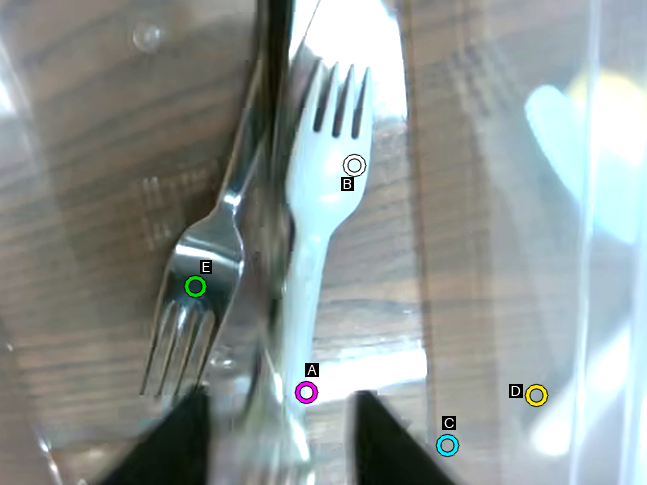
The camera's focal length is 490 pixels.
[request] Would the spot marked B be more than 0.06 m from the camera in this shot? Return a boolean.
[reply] True
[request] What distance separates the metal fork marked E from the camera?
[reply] 0.167 m
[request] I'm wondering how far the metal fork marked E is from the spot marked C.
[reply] 0.131 m
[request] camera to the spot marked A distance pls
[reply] 0.195 m
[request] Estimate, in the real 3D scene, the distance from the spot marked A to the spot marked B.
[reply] 0.096 m
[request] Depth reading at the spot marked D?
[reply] 0.211 m
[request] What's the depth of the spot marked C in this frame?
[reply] 0.215 m
